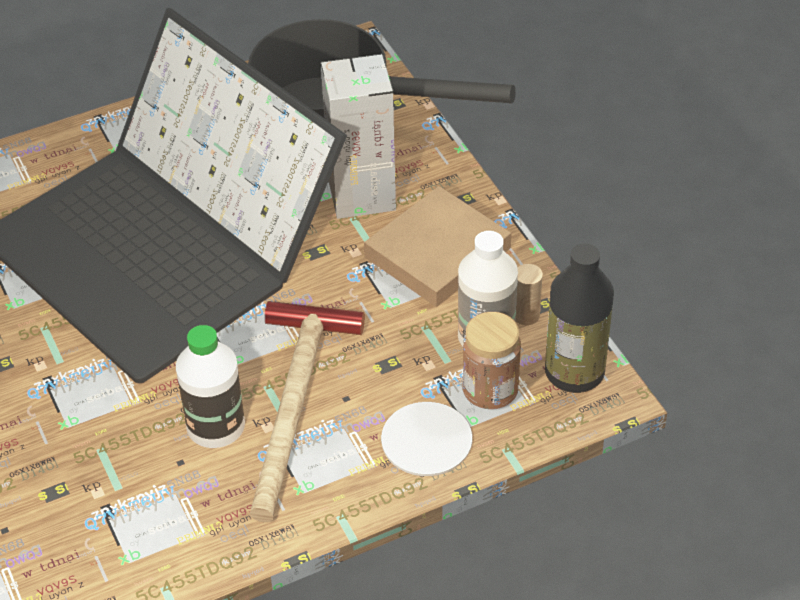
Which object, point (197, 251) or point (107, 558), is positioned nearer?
point (107, 558)

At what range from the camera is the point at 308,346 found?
1.906 meters

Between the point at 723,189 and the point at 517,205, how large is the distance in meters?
0.410

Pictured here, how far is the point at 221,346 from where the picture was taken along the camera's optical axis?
5.841 ft

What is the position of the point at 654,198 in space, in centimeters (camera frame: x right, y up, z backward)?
(50.0, 20.0, -340.1)

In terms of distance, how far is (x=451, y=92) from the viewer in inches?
81.24

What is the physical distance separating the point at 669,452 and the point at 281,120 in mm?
1268

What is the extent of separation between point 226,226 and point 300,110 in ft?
0.586

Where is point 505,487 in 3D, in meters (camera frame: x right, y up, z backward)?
(0.111, -0.198, -1.824)

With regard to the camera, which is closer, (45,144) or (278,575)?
(278,575)

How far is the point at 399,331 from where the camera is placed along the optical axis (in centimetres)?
195.1

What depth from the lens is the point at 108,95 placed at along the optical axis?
363.3cm

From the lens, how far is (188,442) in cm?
185.1

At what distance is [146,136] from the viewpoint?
6.916ft

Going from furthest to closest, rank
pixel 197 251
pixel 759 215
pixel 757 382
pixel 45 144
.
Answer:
pixel 759 215
pixel 757 382
pixel 45 144
pixel 197 251

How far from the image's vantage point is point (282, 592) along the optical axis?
2.807m

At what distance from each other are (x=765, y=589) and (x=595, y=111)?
117.3 centimetres
